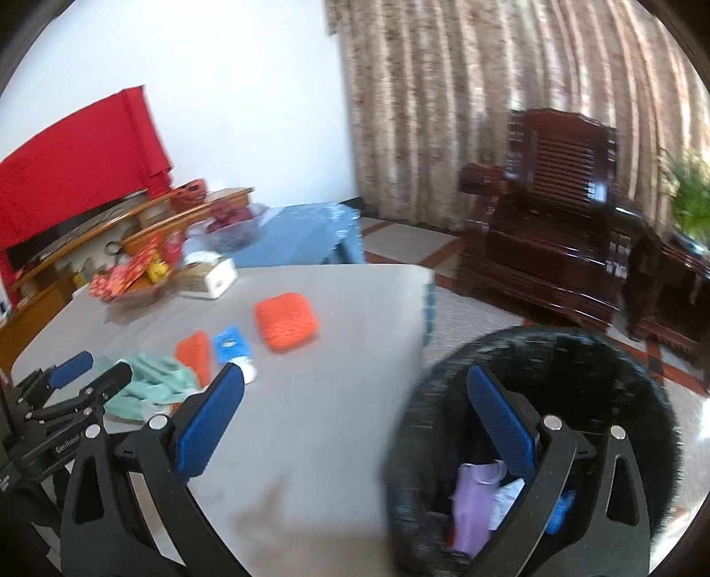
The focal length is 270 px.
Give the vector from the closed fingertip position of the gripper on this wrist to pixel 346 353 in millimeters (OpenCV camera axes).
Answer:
(-13, 42, 203)

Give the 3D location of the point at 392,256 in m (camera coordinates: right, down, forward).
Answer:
(0.232, -0.222, 1.721)

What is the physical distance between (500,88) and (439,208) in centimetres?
105.5

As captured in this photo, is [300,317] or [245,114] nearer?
[300,317]

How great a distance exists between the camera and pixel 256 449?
223mm

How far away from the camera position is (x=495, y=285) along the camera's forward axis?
3.581 ft

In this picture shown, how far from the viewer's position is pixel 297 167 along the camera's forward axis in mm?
2054

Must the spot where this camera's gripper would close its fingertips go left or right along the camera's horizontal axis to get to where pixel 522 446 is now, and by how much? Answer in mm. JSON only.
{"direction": "right", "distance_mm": 47}

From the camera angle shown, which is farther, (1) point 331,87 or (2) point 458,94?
(1) point 331,87

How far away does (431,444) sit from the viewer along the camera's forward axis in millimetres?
206

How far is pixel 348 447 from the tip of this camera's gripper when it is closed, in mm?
144

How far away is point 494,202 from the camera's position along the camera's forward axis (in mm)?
1046

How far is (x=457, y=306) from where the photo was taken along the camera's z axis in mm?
1192

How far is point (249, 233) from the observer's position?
699mm

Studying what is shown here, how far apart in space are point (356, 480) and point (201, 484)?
0.154 m

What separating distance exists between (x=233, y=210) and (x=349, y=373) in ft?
2.060

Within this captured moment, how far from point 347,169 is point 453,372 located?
99.01 inches

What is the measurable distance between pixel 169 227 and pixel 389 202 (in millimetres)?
1751

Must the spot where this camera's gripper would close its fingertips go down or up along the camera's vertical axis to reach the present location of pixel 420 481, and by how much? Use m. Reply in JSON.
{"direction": "down", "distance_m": 0.110}

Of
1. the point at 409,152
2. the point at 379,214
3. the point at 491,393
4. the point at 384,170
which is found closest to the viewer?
the point at 491,393

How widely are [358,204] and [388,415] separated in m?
2.509

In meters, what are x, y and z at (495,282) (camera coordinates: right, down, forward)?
(0.610, -0.036, 1.088)

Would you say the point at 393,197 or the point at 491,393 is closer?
the point at 491,393

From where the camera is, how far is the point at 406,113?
1758mm

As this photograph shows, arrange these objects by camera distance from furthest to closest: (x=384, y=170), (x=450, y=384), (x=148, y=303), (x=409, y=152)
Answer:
(x=384, y=170) → (x=409, y=152) → (x=148, y=303) → (x=450, y=384)

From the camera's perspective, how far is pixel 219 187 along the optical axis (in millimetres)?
1643

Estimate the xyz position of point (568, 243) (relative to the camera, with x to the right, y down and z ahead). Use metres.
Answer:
(0.889, -0.202, 0.876)
